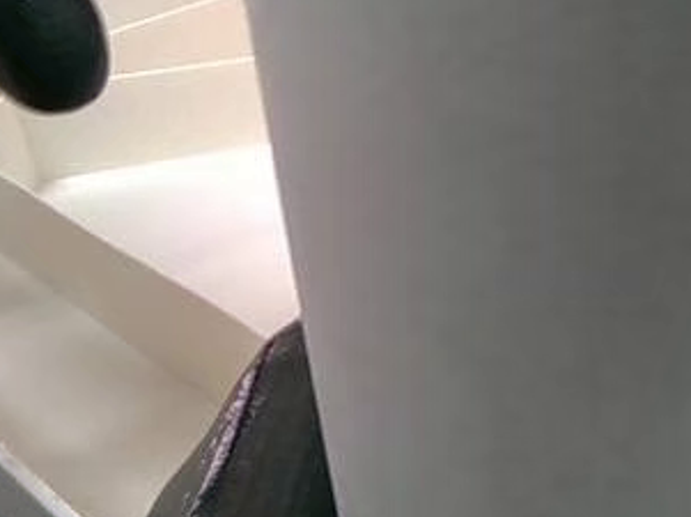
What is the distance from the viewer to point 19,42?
13.8 cm

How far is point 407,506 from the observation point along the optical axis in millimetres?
55

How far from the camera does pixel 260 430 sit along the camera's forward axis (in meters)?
0.07

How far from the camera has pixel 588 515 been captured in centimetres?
5.1

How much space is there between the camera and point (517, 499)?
0.05 meters

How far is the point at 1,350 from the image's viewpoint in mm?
265

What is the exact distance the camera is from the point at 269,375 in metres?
0.07

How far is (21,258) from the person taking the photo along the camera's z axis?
297 millimetres
